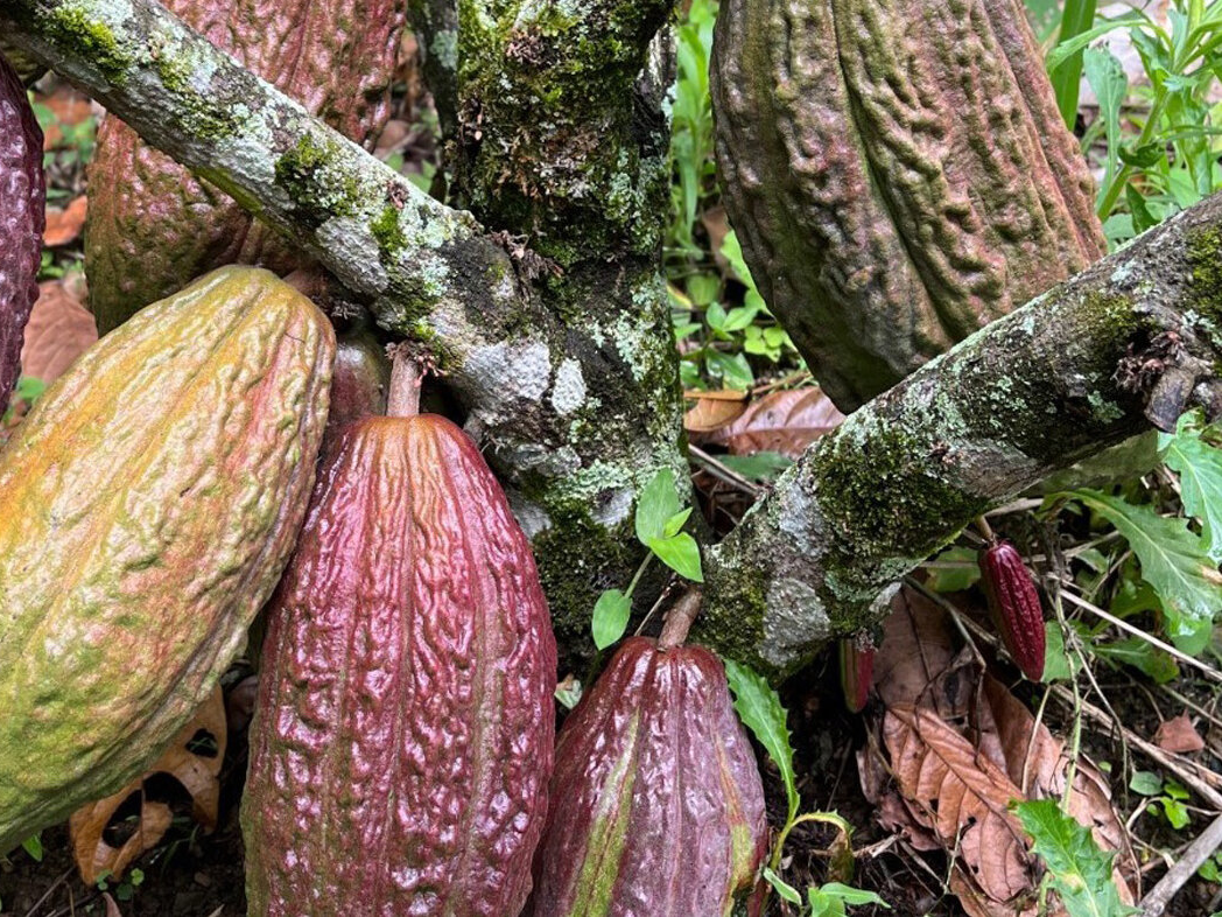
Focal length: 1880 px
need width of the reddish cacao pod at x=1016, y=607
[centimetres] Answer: 1.7
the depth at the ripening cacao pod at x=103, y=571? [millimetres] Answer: 505
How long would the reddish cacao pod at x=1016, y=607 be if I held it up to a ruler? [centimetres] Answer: 4.7
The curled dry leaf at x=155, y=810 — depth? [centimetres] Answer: 66.1
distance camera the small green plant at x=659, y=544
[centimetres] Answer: 57.4
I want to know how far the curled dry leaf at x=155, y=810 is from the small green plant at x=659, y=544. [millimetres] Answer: 210
